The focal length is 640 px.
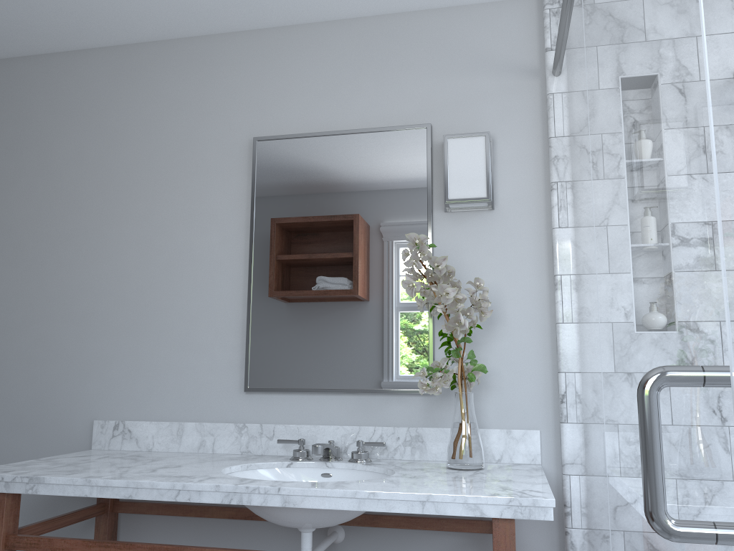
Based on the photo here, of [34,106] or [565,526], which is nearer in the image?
[565,526]

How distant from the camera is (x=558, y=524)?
6.74ft

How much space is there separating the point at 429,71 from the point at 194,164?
0.99 meters

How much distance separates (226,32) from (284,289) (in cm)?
111

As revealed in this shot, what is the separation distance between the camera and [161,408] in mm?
2410

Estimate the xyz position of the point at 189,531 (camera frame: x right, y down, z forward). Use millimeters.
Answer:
(-645, 929, 2310)

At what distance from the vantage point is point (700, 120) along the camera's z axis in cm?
289

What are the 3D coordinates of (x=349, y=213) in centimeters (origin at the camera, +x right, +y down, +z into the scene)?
(-6, -23, 234)

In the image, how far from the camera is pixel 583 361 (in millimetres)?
2823

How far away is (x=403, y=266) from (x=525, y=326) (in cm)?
47

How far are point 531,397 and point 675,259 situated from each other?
0.96m

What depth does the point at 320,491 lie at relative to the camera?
1597mm

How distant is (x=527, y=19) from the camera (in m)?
2.35

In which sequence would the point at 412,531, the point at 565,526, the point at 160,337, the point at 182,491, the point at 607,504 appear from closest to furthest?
the point at 182,491 < the point at 565,526 < the point at 412,531 < the point at 607,504 < the point at 160,337

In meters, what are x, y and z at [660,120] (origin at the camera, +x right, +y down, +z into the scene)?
(1.33, -0.71, 2.89)

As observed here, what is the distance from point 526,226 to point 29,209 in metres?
2.03

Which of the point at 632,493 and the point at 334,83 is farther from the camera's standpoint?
the point at 334,83

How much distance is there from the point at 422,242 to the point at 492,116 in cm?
71

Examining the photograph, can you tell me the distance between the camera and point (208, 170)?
2528 millimetres

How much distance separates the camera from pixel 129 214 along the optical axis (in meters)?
2.57

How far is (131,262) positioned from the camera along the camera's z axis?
2536 millimetres

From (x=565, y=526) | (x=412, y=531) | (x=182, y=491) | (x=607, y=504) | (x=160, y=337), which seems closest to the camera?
(x=182, y=491)

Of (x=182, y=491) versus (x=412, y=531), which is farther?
(x=412, y=531)
